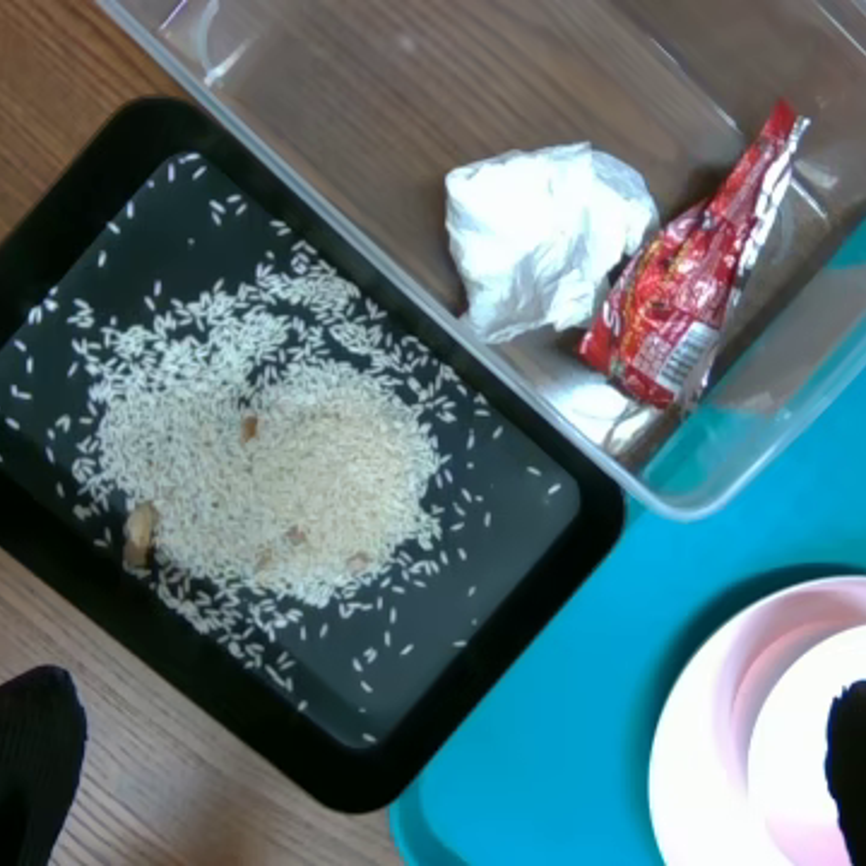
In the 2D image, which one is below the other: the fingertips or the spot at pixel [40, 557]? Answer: the fingertips
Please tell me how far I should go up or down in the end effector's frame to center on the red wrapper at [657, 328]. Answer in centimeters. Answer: down by 3 centimeters
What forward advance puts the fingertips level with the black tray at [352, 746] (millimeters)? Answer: around 193 millimeters
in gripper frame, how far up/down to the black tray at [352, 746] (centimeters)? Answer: down by 22 centimeters
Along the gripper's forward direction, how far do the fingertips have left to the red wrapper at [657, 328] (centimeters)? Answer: around 24 centimeters
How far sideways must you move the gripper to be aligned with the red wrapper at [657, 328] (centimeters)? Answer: right by 8 centimeters
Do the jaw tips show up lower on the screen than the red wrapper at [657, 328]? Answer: yes
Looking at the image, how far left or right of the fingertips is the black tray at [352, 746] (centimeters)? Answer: left by 5 centimeters
